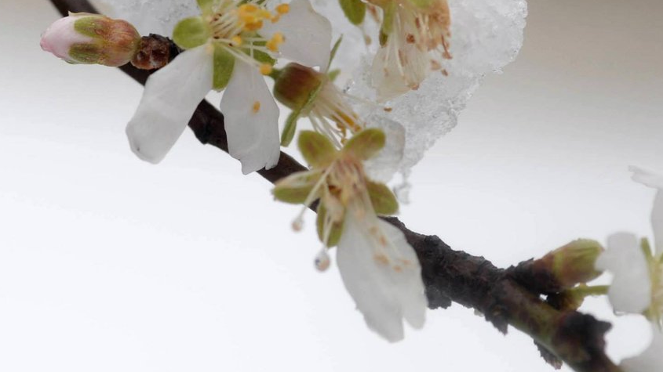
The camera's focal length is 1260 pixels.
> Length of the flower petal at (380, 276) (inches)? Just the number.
0.5
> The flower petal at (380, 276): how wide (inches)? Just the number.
0.3
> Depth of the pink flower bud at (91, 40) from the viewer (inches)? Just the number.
4.9
